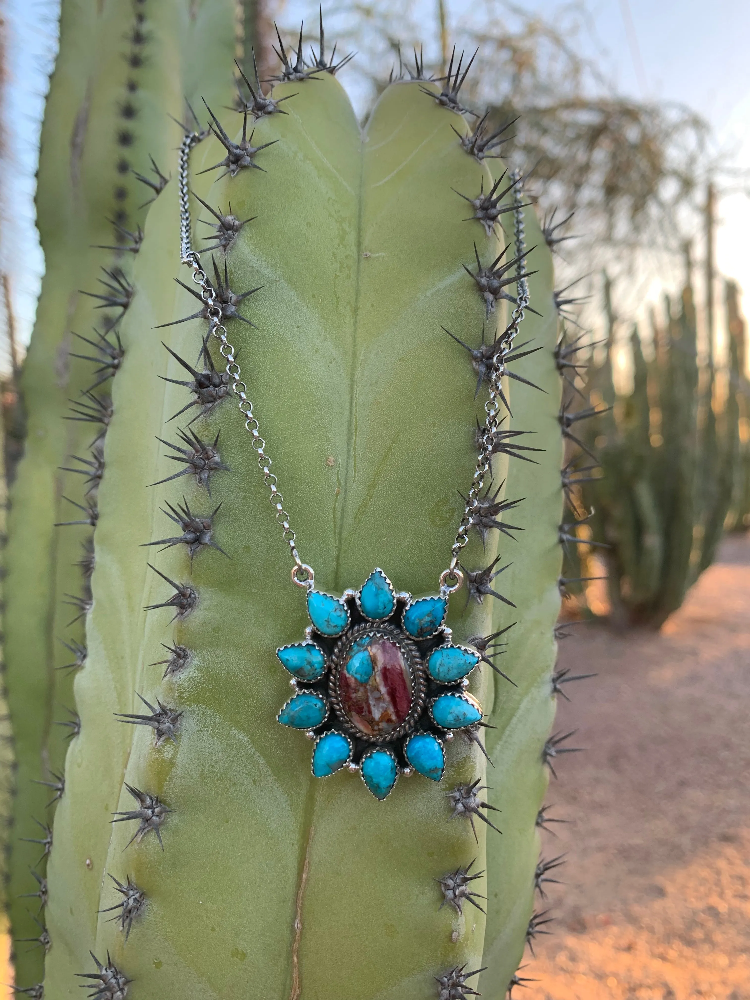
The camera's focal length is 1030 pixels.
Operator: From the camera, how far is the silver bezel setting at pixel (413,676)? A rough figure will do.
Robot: 25 centimeters
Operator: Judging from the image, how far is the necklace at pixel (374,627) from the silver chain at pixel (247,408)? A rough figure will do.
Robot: 6 centimeters
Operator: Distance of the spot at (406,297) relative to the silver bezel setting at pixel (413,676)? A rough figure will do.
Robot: 9 centimeters
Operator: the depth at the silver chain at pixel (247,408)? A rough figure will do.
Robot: 25 centimeters
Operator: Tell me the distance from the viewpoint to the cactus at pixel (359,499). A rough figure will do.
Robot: 25 centimeters
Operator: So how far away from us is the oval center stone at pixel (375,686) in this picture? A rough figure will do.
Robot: 25 centimeters
